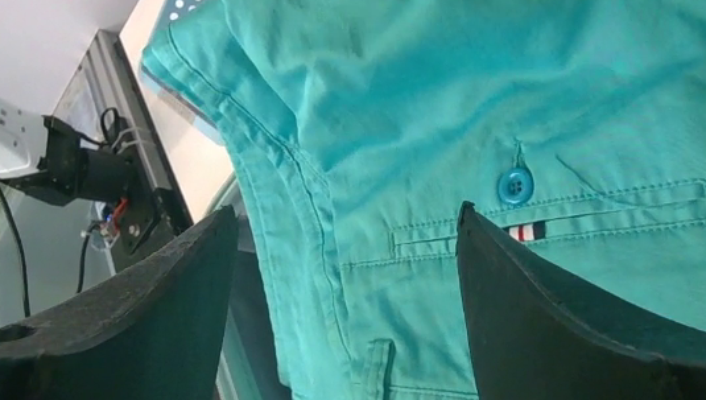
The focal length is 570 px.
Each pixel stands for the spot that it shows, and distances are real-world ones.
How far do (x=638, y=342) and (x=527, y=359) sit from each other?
0.084 feet

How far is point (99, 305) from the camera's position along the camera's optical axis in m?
0.09

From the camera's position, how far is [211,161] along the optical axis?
611mm

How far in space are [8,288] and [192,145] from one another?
0.53 meters

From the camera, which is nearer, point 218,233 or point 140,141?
point 218,233

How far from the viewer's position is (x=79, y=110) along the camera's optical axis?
86.6cm

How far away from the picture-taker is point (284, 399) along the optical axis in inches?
14.06

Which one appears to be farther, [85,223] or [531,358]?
[85,223]

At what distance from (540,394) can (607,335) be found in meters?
0.02

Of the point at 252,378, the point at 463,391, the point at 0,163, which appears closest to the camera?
the point at 463,391

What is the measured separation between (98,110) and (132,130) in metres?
0.13

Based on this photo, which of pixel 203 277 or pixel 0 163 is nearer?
pixel 203 277

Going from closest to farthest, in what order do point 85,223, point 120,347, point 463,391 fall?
point 120,347 → point 463,391 → point 85,223

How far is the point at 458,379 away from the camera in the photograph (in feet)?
0.74

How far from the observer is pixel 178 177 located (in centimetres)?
65.4

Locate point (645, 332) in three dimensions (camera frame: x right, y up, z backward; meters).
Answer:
(0.038, -0.017, -0.075)

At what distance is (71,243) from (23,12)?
34.6 centimetres

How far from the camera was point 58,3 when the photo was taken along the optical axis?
821 millimetres

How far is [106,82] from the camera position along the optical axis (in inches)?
32.21

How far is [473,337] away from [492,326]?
2.0 cm

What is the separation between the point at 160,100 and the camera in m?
0.72

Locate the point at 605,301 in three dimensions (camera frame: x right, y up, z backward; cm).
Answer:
(3.9, -1.6, -8.9)

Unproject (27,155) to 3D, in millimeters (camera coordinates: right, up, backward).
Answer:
(-331, 46, -571)
